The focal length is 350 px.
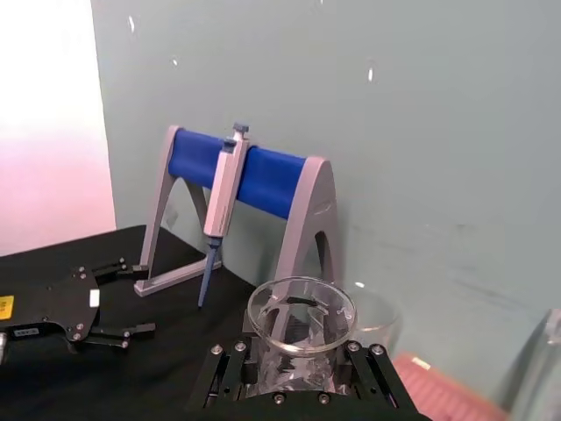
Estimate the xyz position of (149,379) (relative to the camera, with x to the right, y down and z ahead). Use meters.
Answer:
(-0.155, 0.203, 0.412)

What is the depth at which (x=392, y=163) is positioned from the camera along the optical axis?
1.287 feet

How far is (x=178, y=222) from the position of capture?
79.3 centimetres

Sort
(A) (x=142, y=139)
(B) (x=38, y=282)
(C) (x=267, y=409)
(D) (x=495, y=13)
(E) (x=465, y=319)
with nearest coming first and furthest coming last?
(C) (x=267, y=409) < (D) (x=495, y=13) < (E) (x=465, y=319) < (B) (x=38, y=282) < (A) (x=142, y=139)

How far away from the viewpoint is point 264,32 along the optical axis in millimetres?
489

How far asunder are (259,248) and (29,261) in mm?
439

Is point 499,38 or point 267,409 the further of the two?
point 499,38

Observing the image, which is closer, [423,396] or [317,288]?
[317,288]

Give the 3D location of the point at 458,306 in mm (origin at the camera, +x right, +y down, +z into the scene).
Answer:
(195, 103, 370)

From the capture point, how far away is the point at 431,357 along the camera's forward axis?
1.327ft

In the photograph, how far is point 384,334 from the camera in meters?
0.361

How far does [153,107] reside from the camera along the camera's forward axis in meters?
0.760

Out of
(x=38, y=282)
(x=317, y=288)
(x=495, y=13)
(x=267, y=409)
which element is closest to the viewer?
(x=267, y=409)

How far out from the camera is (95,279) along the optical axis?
0.364 meters

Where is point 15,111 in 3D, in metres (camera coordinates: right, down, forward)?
(-0.638, -0.240, 0.830)

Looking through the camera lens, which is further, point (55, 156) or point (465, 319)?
point (55, 156)

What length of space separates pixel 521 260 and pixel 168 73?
664 millimetres

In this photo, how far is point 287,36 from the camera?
462mm

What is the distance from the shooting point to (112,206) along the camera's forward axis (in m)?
1.070

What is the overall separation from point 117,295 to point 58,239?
0.560 meters

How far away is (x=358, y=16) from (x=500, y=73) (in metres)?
0.167

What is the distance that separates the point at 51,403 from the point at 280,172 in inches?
14.05

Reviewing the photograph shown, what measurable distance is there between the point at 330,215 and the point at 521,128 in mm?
193
